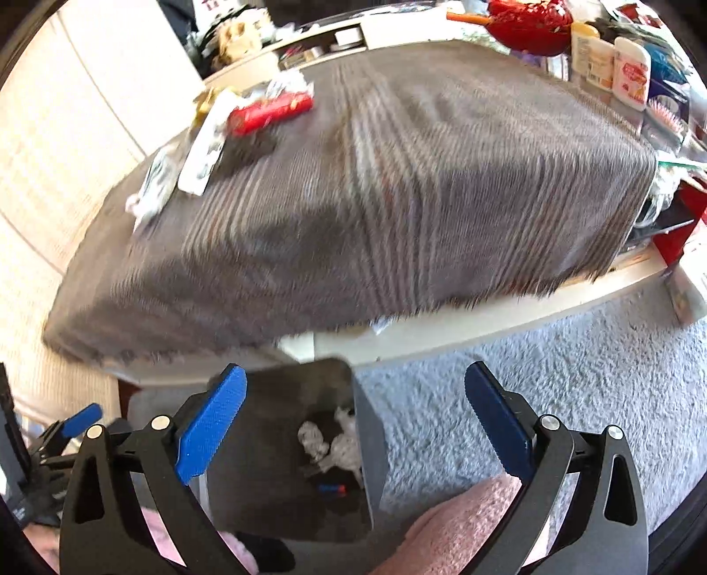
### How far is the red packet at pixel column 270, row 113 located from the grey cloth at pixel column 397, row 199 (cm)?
16.2

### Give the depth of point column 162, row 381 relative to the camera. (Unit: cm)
53.5

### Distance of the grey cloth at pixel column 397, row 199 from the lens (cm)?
14.6

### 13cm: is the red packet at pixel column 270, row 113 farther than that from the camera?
yes

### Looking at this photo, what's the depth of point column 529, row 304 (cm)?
39.8

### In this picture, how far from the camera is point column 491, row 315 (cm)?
41.4

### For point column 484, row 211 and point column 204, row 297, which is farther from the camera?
point column 204, row 297

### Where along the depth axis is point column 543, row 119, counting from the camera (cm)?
14.2

